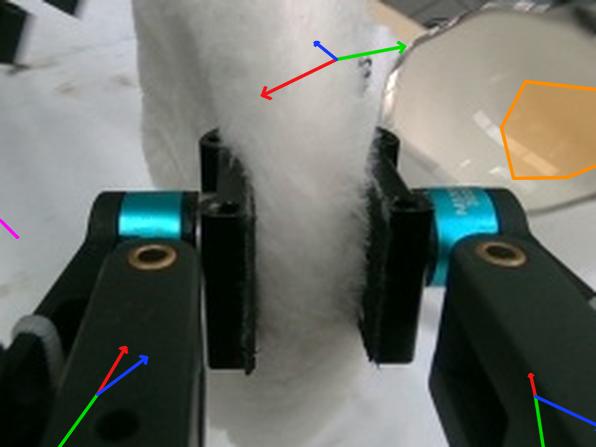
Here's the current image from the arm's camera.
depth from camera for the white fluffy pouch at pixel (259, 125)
0.094 m
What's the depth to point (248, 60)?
0.094 m
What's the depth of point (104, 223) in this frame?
0.088 m
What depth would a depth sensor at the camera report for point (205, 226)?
0.086 m
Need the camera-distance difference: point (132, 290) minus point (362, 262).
-0.032 m
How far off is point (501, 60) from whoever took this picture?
0.292 m
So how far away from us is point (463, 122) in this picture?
0.289 m
